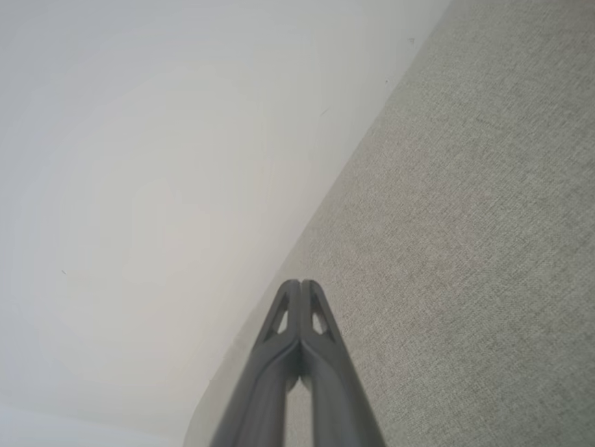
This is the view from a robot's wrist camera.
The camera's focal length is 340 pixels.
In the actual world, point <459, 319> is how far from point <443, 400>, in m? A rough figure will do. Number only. 0.04
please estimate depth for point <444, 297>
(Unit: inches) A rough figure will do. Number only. 7
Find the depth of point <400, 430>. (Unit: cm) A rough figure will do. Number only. 17
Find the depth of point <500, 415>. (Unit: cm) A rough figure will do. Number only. 13
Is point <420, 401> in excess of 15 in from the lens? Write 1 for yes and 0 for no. 0
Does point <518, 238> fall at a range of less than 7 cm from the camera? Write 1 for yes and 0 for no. 0
